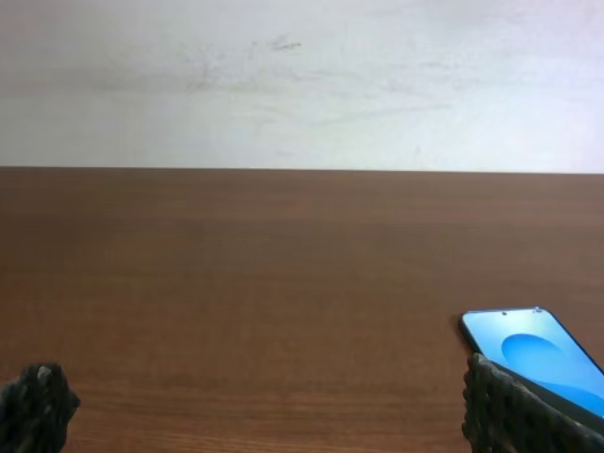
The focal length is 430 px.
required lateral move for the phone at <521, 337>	right
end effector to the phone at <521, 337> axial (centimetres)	18.6
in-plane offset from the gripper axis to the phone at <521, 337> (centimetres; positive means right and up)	19.3, -14.0
